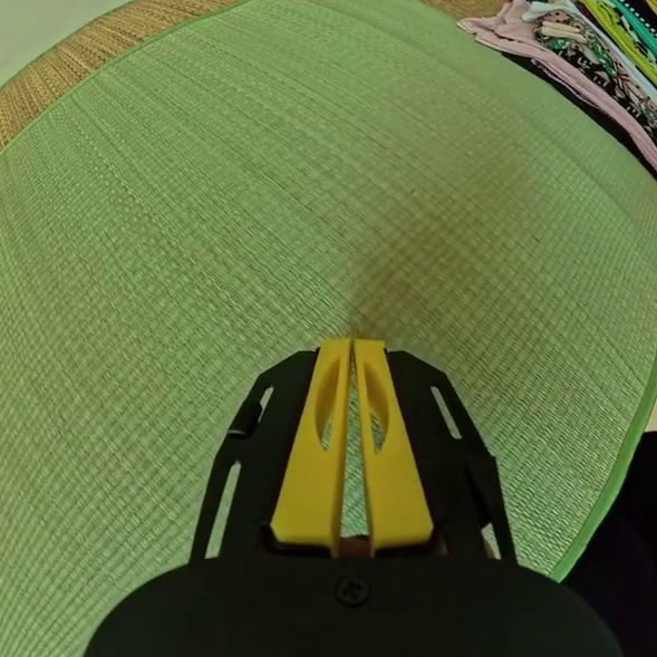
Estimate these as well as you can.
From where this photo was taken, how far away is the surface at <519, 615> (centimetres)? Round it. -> 3 cm, roughly.
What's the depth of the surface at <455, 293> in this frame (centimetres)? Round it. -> About 22 cm from the camera.
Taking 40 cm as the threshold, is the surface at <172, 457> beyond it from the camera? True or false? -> false
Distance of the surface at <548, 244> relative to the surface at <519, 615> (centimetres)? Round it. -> 30 cm
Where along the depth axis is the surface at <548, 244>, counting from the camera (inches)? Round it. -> Close to 10 in.
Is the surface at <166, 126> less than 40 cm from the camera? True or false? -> true
